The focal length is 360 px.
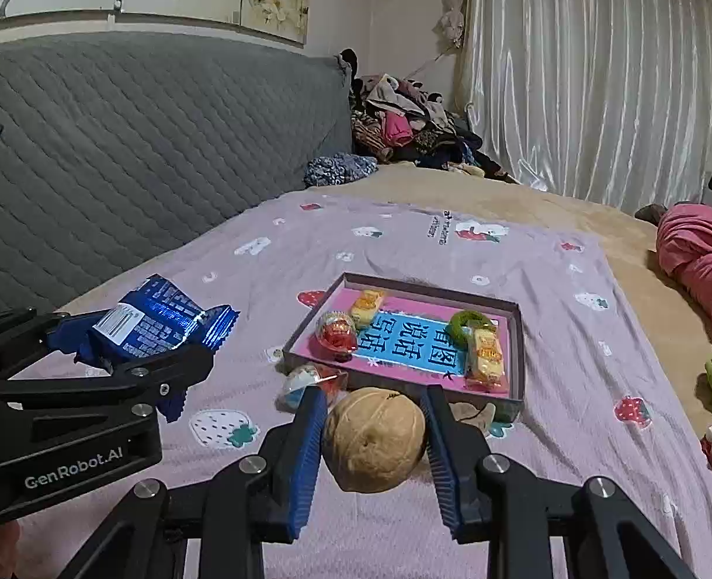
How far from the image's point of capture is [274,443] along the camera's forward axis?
0.273 feet

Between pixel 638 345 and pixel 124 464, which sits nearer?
pixel 124 464

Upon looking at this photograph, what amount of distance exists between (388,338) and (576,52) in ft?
8.95

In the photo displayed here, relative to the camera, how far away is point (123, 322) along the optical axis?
0.15 metres

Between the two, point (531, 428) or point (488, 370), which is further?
point (488, 370)

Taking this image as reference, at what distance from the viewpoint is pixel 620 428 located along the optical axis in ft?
1.09

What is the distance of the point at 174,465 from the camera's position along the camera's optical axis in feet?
0.99

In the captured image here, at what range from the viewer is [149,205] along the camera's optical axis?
2.453 feet

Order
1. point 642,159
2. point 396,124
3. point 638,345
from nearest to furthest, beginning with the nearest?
point 638,345
point 396,124
point 642,159

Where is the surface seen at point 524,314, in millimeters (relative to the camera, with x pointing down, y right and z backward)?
(41, 286, -562)

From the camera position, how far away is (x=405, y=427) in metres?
0.10

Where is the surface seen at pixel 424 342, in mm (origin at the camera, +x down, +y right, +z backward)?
(76, 98, -509)

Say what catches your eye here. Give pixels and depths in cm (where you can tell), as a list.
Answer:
- walnut [374, 439]: 9.5 cm
- small wrapped sweet [309, 380]

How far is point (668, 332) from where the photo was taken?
51.3 centimetres

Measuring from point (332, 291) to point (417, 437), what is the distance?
0.50 meters

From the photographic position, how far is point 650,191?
2.08 m

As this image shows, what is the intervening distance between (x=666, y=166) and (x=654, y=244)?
1.86m

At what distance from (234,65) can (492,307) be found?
1065mm
